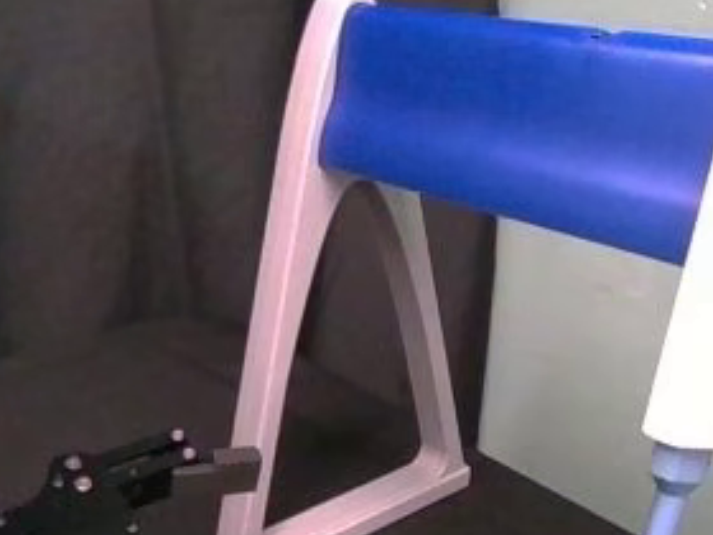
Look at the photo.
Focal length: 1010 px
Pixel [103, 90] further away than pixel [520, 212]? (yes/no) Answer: yes
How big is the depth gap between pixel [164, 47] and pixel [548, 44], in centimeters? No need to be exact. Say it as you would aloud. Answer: forty-one centimetres
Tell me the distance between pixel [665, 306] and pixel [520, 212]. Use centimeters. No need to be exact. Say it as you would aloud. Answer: fifty-three centimetres
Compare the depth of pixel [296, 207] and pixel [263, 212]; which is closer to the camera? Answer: pixel [296, 207]
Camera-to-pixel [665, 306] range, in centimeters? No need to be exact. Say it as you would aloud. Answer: eighty-six centimetres
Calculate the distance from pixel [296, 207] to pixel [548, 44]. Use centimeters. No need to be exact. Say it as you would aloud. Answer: fourteen centimetres
